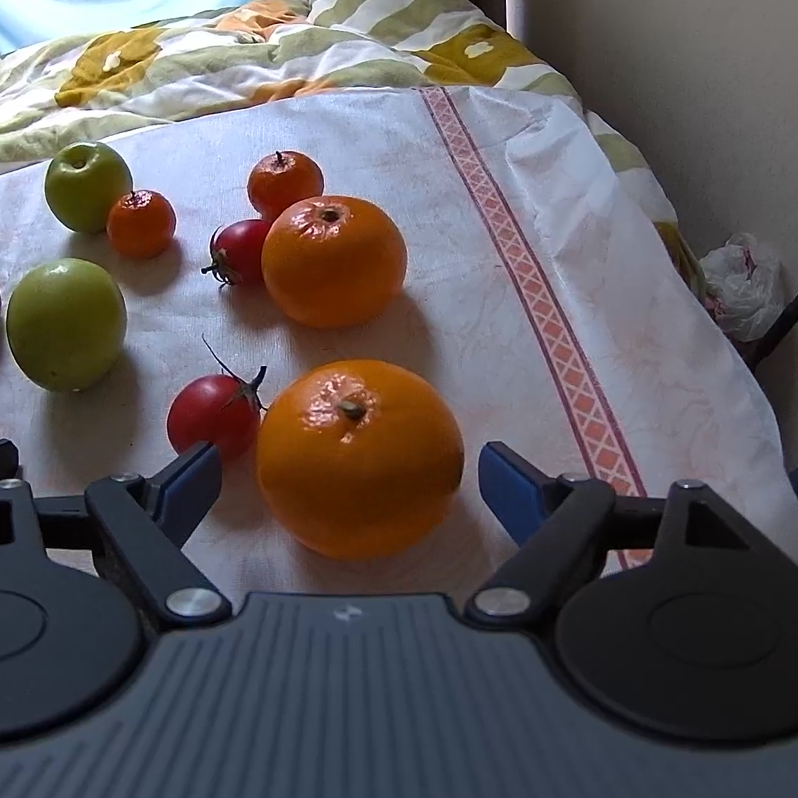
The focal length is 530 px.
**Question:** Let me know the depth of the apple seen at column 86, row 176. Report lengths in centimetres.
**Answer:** Roughly 25.8 cm.

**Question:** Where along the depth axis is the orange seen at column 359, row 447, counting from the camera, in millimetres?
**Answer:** Somewhere near 132 mm.

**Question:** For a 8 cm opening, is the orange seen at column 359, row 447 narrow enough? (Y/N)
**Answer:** Y.

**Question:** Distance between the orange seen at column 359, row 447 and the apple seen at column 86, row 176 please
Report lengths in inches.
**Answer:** Approximately 8.8 in.

